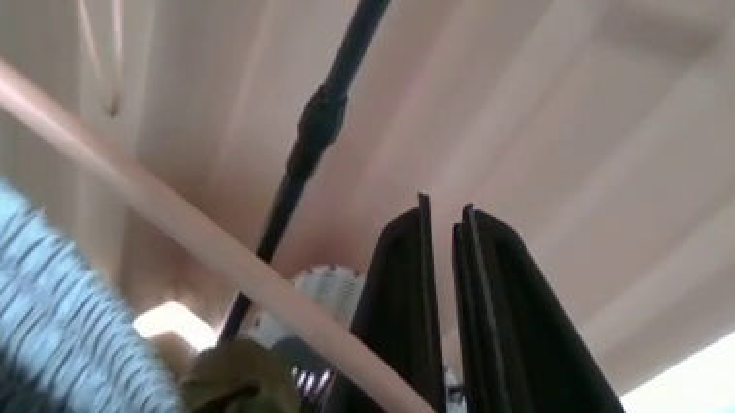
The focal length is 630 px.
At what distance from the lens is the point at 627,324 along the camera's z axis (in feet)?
3.318

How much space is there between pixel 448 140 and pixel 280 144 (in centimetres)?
21.3

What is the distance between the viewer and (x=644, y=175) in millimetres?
801

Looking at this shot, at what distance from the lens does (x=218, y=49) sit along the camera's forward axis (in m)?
0.711

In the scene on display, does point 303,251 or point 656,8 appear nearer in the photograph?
point 656,8

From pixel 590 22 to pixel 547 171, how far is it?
0.710 ft

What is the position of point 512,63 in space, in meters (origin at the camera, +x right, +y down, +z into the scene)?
(0.162, -0.157, 0.698)

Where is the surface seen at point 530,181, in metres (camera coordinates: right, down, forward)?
(0.218, -0.032, 0.828)

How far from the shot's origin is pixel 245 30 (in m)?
0.692

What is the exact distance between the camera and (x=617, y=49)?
67.4cm

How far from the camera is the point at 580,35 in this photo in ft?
2.192

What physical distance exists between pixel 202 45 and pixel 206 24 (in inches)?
1.15

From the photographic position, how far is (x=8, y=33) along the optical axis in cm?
72.1

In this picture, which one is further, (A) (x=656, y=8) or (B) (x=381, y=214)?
(B) (x=381, y=214)

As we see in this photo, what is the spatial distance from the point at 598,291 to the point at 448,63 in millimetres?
479

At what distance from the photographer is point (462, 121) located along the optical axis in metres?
0.763

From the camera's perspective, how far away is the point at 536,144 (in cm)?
78.2

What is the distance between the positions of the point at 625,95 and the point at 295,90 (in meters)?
0.380

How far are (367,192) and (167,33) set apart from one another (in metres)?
0.318

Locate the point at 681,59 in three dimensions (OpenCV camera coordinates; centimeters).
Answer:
(34.4, -16.0, 67.7)
